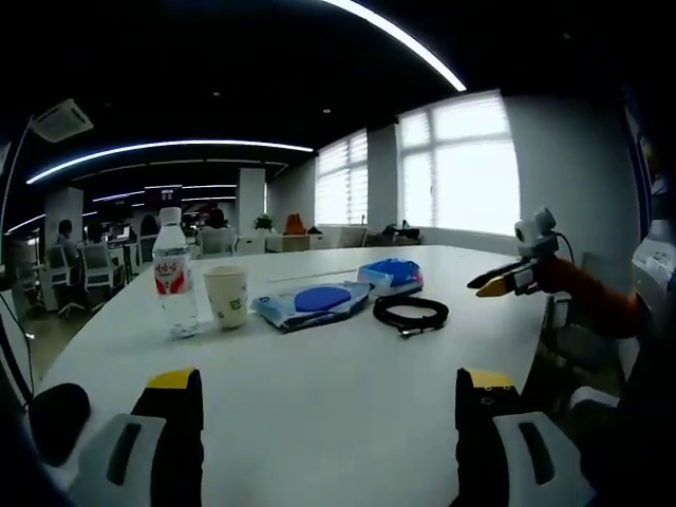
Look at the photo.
the spot at pixel column 433, row 220 z-depth: 2.7 meters
shallower of the spot at pixel column 329, row 149 and the spot at pixel column 362, row 202: the spot at pixel column 362, row 202
estimated depth of the spot at pixel column 525, row 263: 0.3 meters
distance camera to the spot at pixel column 416, row 147: 2.8 meters
further back: the spot at pixel column 410, row 298 or the spot at pixel column 349, row 397: the spot at pixel column 410, row 298
